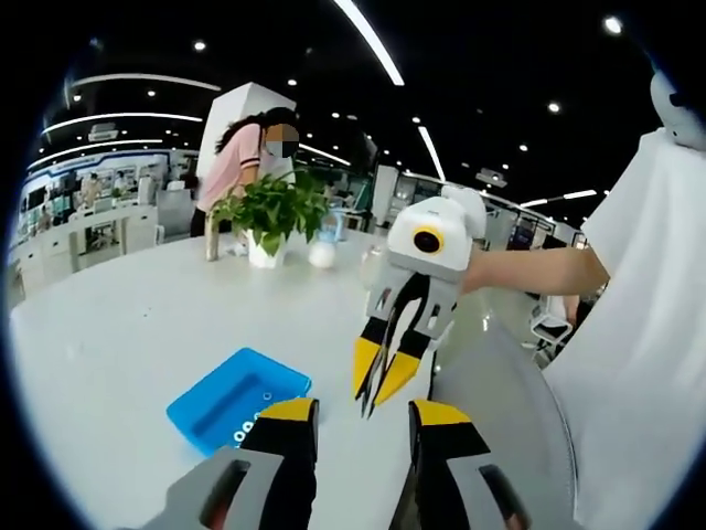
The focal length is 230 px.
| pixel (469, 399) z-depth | 31 centimeters |
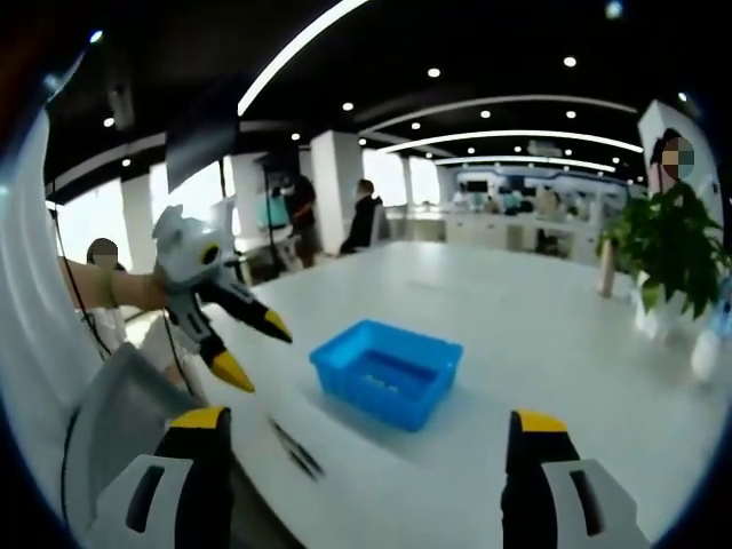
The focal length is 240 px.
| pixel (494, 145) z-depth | 411 centimeters |
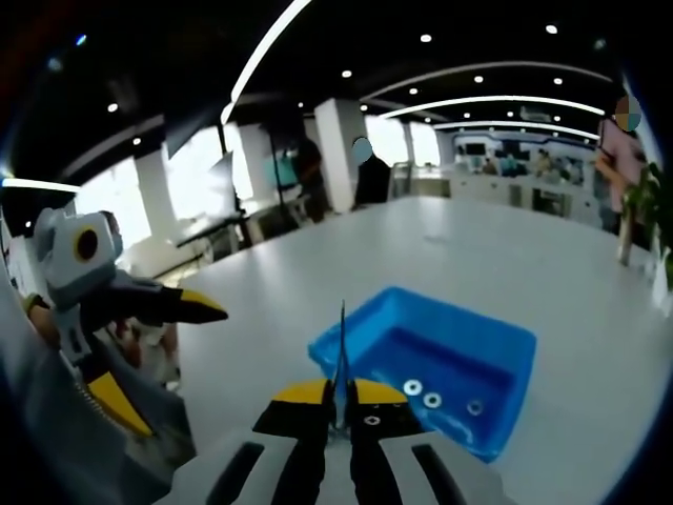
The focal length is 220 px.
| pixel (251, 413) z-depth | 17 centimeters |
